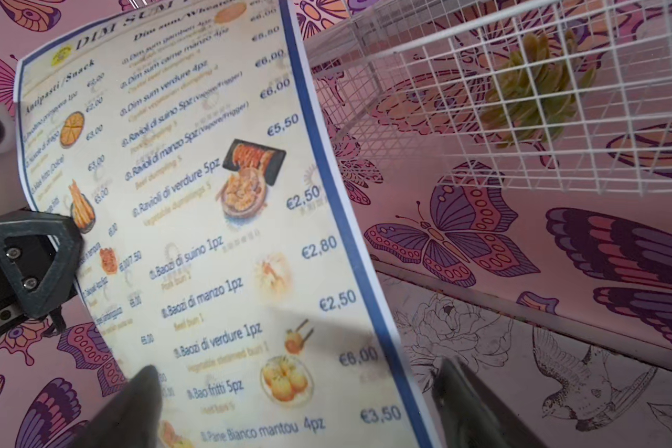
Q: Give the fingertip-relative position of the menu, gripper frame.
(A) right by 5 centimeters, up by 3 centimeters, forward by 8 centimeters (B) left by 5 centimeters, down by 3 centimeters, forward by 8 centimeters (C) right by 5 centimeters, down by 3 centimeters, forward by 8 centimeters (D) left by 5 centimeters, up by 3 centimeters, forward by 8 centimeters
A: D
